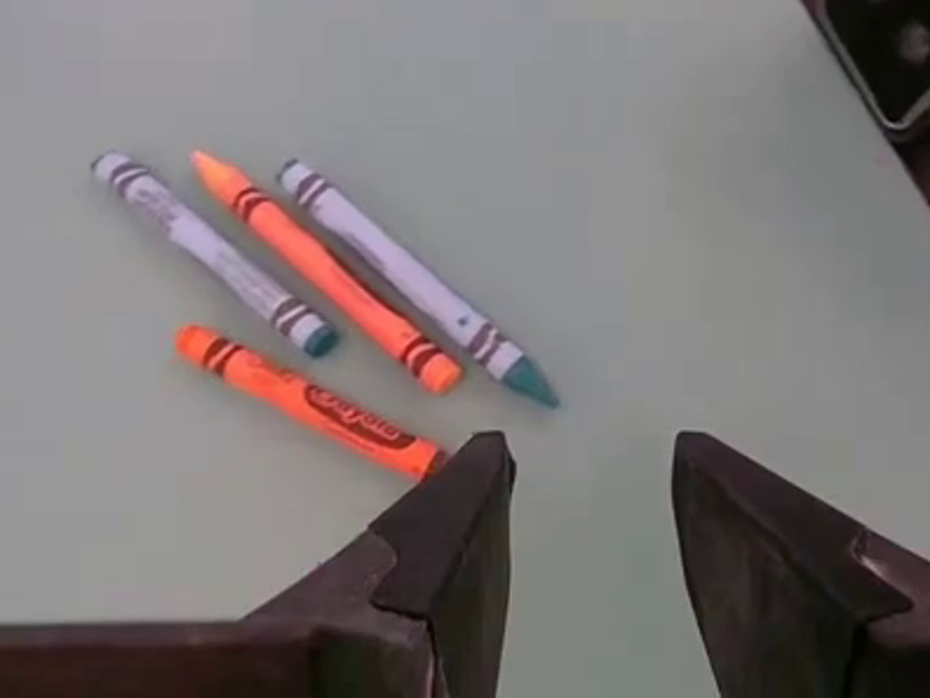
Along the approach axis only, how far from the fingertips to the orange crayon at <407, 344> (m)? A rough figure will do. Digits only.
0.07
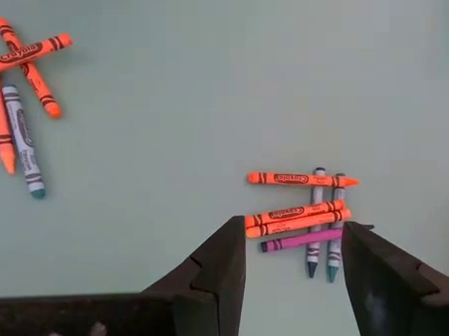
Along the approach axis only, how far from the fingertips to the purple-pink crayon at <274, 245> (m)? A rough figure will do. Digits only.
0.12
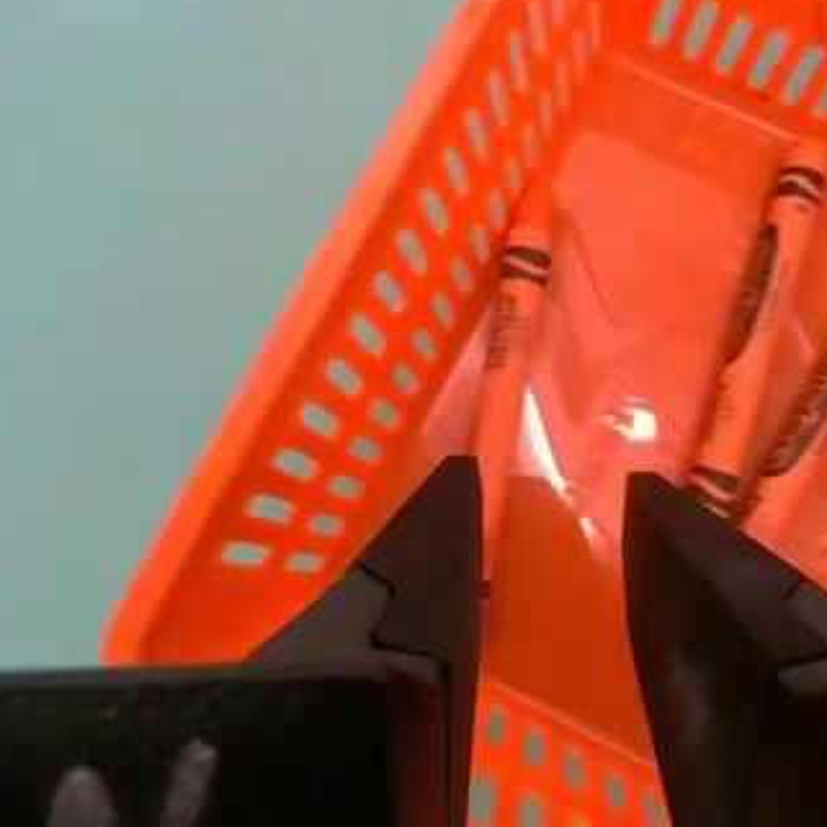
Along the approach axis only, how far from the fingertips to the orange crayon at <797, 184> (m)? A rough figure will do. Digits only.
0.07
